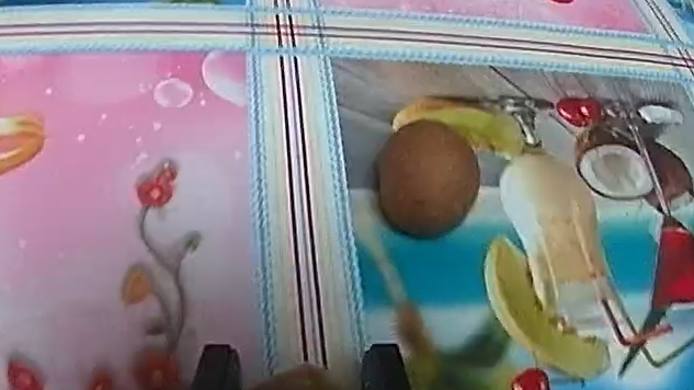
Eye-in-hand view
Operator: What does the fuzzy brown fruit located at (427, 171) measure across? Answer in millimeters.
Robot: 23 millimetres, roughly.
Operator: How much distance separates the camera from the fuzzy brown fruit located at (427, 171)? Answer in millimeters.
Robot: Approximately 142 millimetres.
